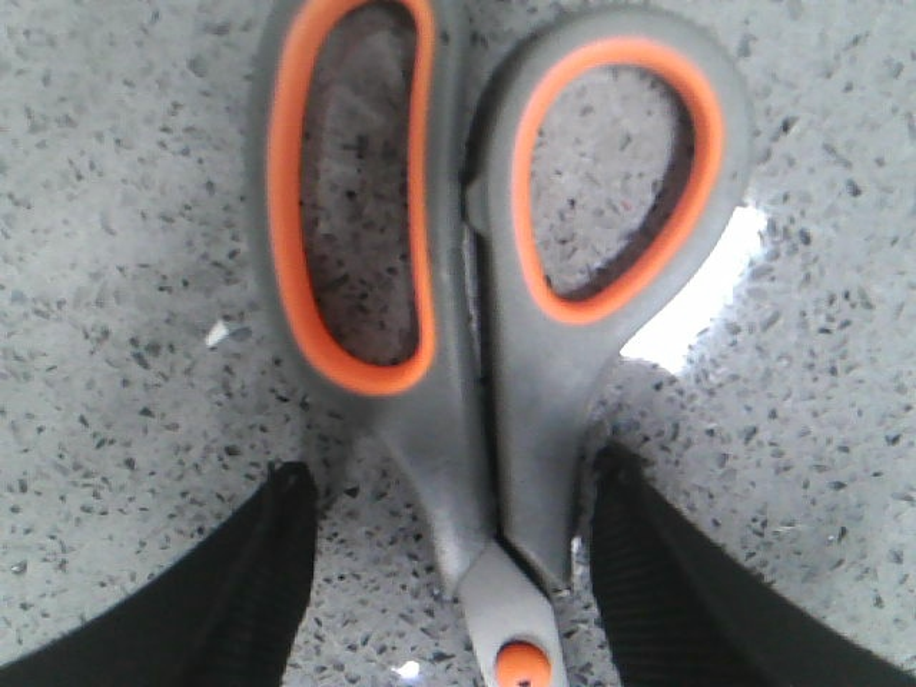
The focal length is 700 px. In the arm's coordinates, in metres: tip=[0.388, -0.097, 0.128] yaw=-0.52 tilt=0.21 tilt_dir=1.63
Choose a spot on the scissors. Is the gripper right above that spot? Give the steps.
Scissors: pixel (501, 523)
Spot straight below the gripper: (458, 503)
Error right in the picture ~ 0.008 m
Error up in the picture ~ -0.004 m
Picture right, in the arm's axes = (cos(yaw), sin(yaw)) = (cos(-0.52), sin(-0.52)) = (0.868, -0.497)
Picture up, in the arm's axes = (-sin(yaw), cos(yaw)) = (0.497, 0.868)
Move = error right * picture right + error up * picture up = 0.008 * (0.868, -0.497) + (-0.004) * (0.497, 0.868) = (0.005, -0.007) m
Target = tip + move = (0.388, -0.097) + (0.005, -0.007) = (0.393, -0.104) m
Length of the move = sqrt(0.005**2 + (-0.007)**2) = 0.009 m
Lined up (within 0.02 m)? 0.009 < 0.02, so yes
